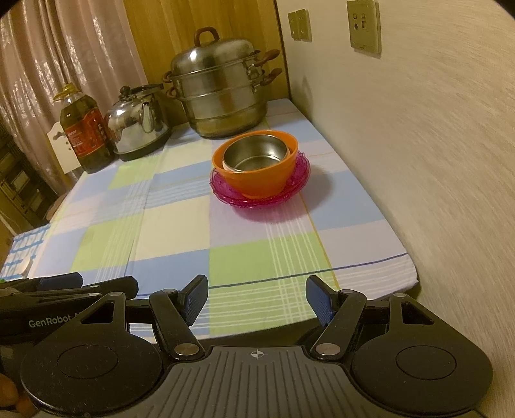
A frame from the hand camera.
width of the orange bowl @ (267, 182) (inches)	5.3
the steel pot @ (219, 79)/the steel bowl @ (251, 153) farther from lens	steel pot
